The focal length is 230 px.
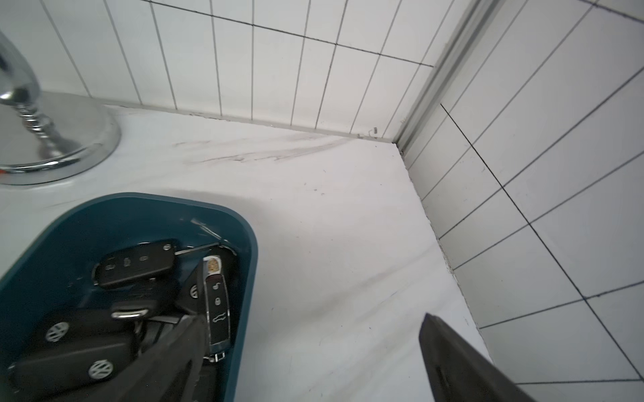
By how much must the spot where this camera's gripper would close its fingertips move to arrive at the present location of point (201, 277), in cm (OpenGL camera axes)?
(-10.4, -1.6, -11.4)

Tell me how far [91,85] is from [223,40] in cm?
22.8

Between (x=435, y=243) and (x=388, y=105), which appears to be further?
(x=388, y=105)

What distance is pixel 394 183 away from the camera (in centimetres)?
39.1

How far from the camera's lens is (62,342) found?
0.522 feet

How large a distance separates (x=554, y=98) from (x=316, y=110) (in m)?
0.330

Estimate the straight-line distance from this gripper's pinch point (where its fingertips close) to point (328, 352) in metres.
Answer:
0.153

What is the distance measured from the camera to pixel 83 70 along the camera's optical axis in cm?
34.5

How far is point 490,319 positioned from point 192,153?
0.466 meters

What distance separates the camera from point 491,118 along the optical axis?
32.1 centimetres

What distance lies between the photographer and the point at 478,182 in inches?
13.09

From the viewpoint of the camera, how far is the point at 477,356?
0.070 metres

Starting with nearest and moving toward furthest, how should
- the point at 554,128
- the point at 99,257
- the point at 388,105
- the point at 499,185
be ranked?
the point at 99,257 < the point at 554,128 < the point at 499,185 < the point at 388,105

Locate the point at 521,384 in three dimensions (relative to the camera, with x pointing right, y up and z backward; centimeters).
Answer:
(23.8, -19.5, -25.6)

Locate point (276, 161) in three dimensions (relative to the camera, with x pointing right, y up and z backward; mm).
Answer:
(-58, 60, -365)

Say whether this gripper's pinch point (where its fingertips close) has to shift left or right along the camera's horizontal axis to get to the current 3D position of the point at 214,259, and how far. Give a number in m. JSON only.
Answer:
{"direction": "left", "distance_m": 0.095}

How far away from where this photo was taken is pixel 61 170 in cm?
26.9

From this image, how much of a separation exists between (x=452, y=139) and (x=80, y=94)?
2.053ft

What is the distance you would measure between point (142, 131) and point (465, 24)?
0.524 meters

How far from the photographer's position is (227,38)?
1.138 ft

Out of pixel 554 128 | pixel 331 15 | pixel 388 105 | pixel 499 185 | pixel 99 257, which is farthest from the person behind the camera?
pixel 388 105

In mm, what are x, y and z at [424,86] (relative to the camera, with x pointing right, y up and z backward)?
(213, 203, -429)

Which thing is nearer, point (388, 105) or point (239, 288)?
point (239, 288)

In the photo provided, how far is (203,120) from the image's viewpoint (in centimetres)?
39.1

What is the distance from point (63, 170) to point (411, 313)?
1.444 ft

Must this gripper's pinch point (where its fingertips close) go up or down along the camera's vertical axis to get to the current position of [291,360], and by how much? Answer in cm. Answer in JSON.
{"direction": "down", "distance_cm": 8.9}

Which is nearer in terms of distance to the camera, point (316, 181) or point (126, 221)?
point (126, 221)
